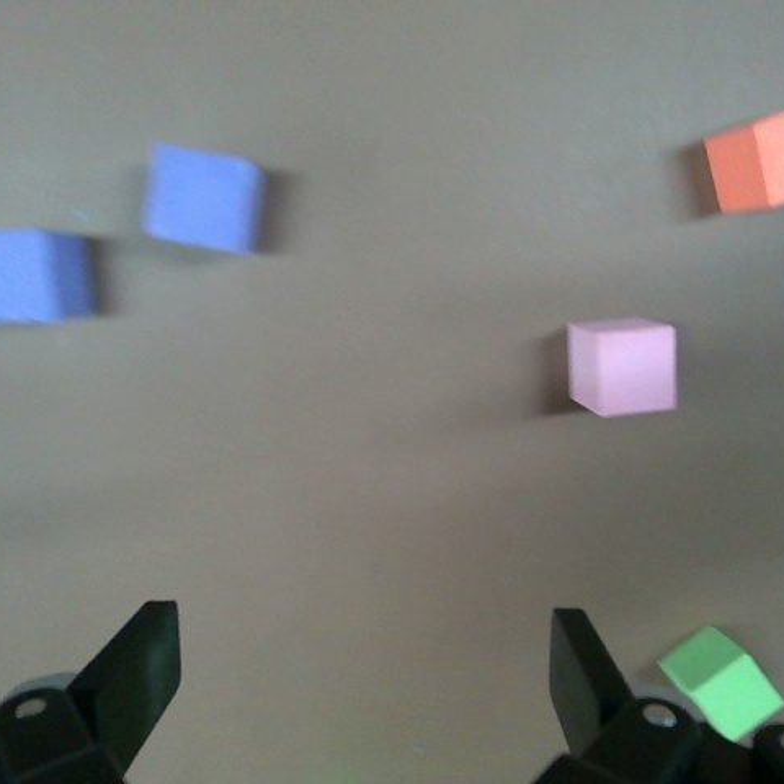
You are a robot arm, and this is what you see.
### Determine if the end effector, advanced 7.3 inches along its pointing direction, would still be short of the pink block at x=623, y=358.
Yes

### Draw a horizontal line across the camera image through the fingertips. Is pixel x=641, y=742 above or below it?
Below

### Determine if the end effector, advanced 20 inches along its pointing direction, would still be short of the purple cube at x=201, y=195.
No

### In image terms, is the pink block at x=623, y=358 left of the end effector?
No

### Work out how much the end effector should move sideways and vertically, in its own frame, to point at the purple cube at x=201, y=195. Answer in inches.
Left 5 inches, then up 7 inches

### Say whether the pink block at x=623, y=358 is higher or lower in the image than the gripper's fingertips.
Higher

